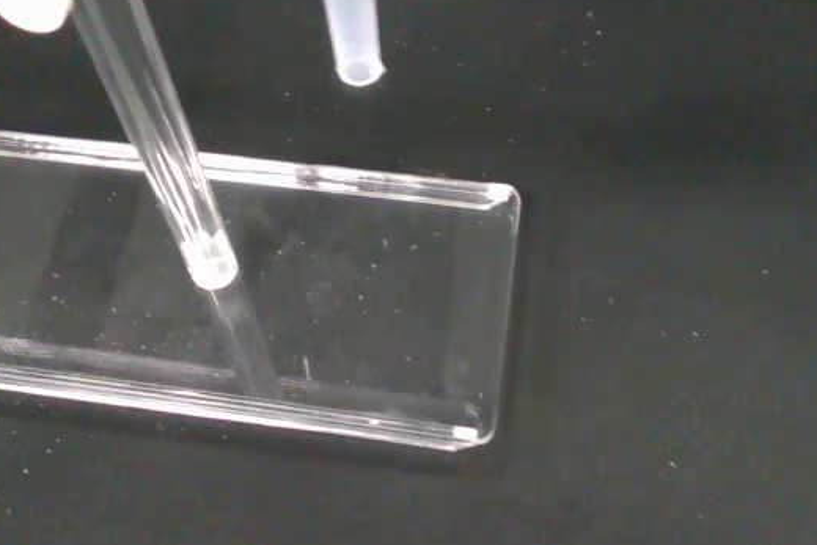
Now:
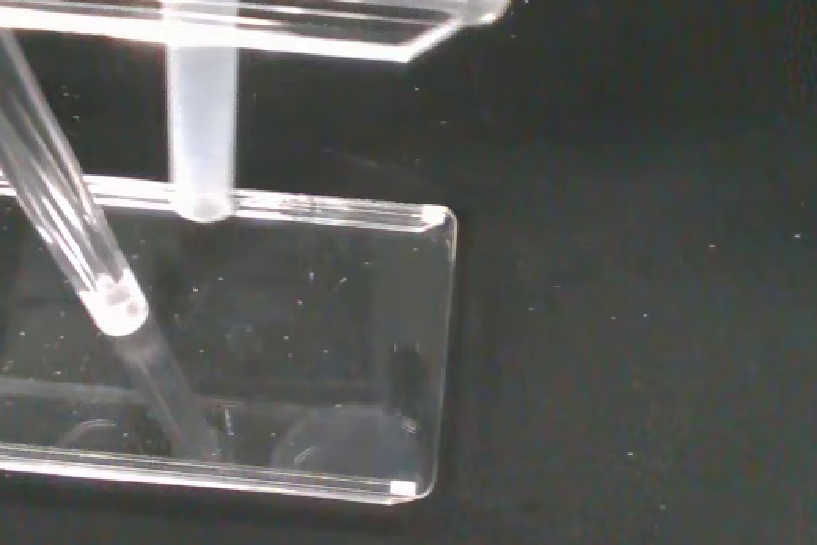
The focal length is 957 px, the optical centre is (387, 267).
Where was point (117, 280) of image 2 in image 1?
[212, 236]
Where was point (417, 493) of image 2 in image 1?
[478, 439]
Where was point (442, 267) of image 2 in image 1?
[505, 241]
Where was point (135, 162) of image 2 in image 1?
[233, 146]
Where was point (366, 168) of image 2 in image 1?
[440, 151]
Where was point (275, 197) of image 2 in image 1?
[354, 173]
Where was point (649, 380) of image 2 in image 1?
[701, 349]
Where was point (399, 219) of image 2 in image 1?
[467, 196]
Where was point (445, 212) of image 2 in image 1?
[510, 191]
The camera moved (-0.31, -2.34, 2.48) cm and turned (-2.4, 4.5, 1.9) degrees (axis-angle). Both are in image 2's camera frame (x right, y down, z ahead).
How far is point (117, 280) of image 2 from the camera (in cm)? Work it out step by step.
Match in image 1: (212, 236)
Lens distortion: small
With the camera's turn undone = (212, 236) rotated by (2.4, -4.5, -1.9) degrees = (131, 202)
Shift in y = 202 − 280 = -78 px
Pixels from centre = 202 − 267 = -65 px
Depth = (focal length × move down − pixels from centre × move ahead) ÷ shift = (957 × (-2.34) − (-65) × 2.48) ÷ (-78) = (-2239.38 − (-161.2)) ÷ (-78) = -2078.18 ÷ (-78) = 26.6 cm
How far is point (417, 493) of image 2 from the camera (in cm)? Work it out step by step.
Match in image 1: (478, 439)
Lens distortion: small
With the camera's turn undone = (478, 439) rotated by (2.4, -4.5, -1.9) degrees = (407, 395)
Shift in y = 395 − 493 = -98 px
Pixels from centre = 395 − 267 = 128 px
Depth = (focal length × move down − pixels from centre × move ahead) ÷ shift = (957 × (-2.34) − 128 × 2.48) ÷ (-98) = (-2239.38 − 317.44) ÷ (-98) = -2556.82 ÷ (-98) = 26.1 cm
